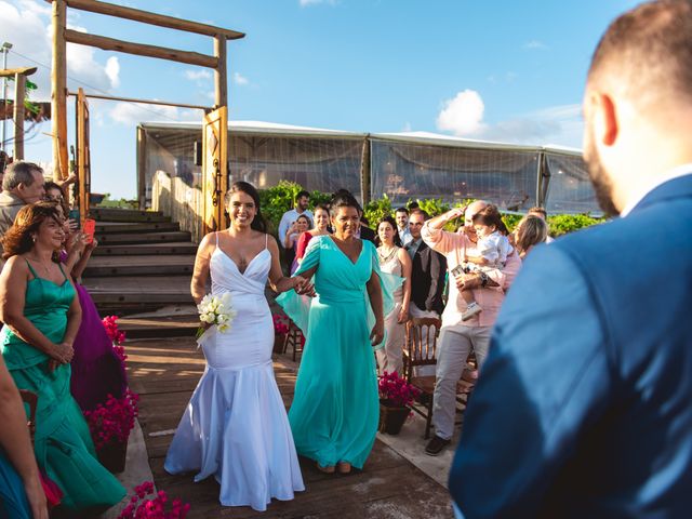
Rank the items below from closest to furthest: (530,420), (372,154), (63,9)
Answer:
(530,420) → (63,9) → (372,154)

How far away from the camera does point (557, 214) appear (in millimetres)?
17406

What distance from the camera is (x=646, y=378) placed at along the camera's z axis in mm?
705

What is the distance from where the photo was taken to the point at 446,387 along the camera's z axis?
171 inches

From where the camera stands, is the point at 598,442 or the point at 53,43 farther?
the point at 53,43

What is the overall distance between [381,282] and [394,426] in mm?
1315

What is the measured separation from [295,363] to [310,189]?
8439mm

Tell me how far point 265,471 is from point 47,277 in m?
1.87

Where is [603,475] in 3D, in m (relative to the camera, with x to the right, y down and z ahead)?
(0.38, 0.31, 0.77)

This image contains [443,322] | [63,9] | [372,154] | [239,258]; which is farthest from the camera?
[372,154]

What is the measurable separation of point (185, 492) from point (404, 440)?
6.33 feet

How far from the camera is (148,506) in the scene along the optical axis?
8.26 feet

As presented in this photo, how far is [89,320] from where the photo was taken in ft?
13.8

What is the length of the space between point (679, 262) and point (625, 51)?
363mm

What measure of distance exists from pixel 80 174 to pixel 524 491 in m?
10.2

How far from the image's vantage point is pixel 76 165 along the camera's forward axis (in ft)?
32.2

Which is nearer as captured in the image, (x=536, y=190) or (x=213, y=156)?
(x=213, y=156)

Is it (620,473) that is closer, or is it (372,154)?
(620,473)

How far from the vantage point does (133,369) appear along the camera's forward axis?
641cm

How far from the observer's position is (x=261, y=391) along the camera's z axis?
369 cm

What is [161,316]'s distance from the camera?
8.84m

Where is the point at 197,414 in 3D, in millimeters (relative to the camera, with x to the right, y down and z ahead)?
(-1079, 1126, 3807)

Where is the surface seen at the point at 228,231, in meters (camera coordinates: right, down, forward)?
(-0.87, -0.20, 3.88)
